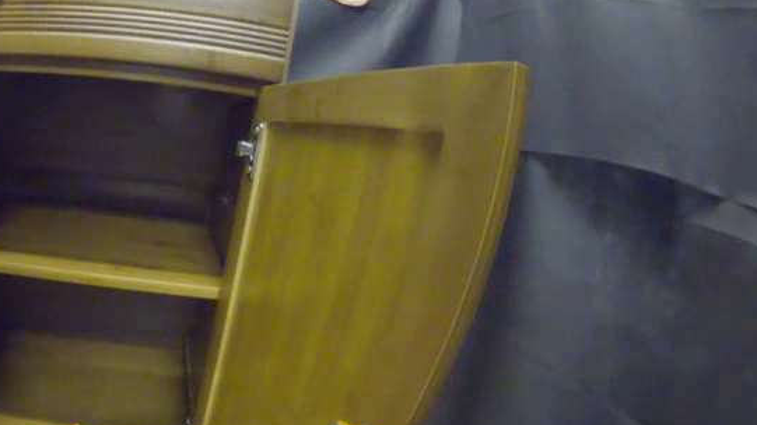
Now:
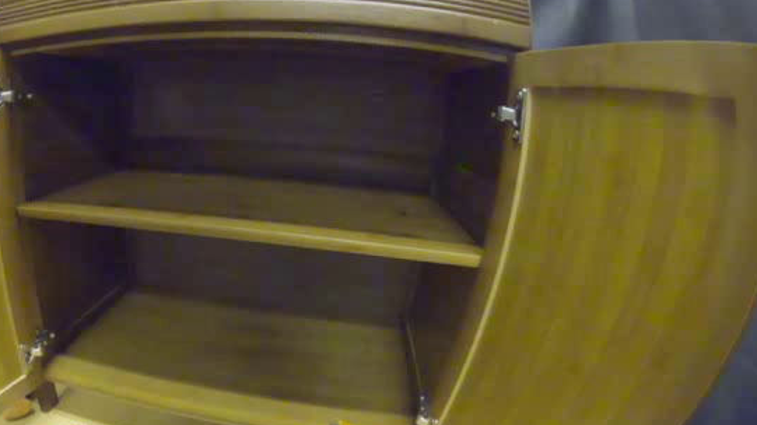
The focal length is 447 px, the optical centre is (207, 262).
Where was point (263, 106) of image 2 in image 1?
[42, 132]
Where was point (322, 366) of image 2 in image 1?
[94, 389]
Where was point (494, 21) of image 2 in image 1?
[245, 54]
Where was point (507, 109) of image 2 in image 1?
[245, 144]
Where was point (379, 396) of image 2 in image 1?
[157, 419]
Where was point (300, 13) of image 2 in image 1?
[48, 48]
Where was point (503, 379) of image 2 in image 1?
[241, 406]
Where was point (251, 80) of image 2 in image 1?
[34, 105]
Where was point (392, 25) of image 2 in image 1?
[135, 61]
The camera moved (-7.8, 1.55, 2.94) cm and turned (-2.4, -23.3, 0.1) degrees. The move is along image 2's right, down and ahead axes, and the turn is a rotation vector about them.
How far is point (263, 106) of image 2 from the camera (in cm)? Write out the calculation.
In image 1: (42, 132)
Lens distortion: too large to triangulate
Depth by eye ~ 70.3 cm
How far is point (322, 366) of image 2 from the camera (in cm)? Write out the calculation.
In image 1: (94, 389)
Lens distortion: too large to triangulate
Depth by eye ~ 67.3 cm
